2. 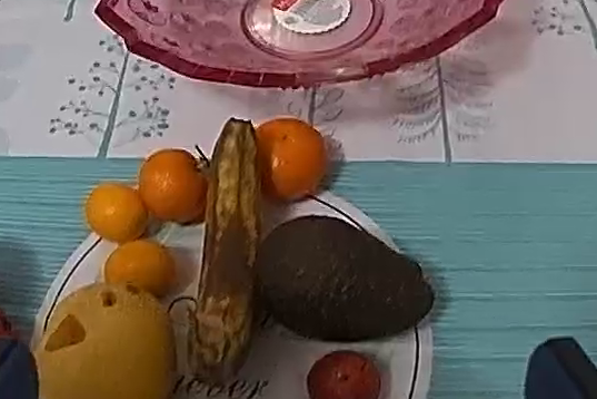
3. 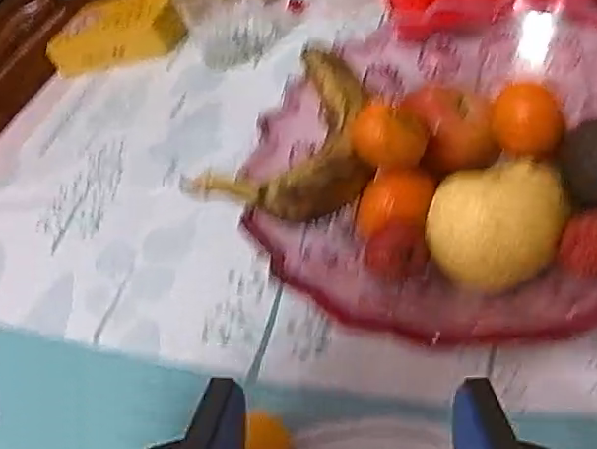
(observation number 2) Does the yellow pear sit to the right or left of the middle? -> Left
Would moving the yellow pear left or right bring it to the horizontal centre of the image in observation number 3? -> Left
